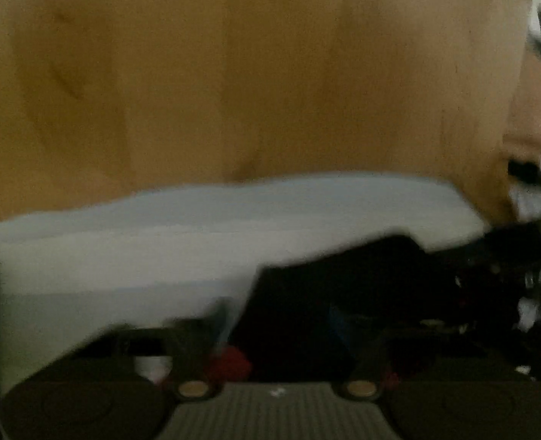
[request] By how much does the camera's distance to the black garment at 347,272 exceed its distance to pixel 287,18, in cm? Leave out the unit.
[reply] 4.7
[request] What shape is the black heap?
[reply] It is an irregular, lumpy mound.
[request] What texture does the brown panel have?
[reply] Smooth, with faint wood-like mottling
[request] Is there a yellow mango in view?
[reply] No, there is no mango in view.
